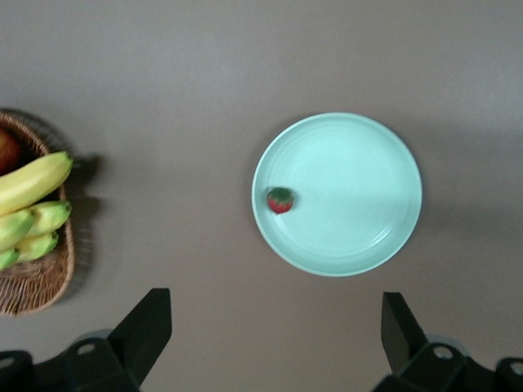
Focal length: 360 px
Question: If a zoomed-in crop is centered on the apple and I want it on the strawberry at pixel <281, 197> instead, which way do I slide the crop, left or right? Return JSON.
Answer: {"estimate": "right"}

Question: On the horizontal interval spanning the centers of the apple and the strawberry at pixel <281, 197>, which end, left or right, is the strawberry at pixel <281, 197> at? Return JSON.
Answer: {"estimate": "right"}

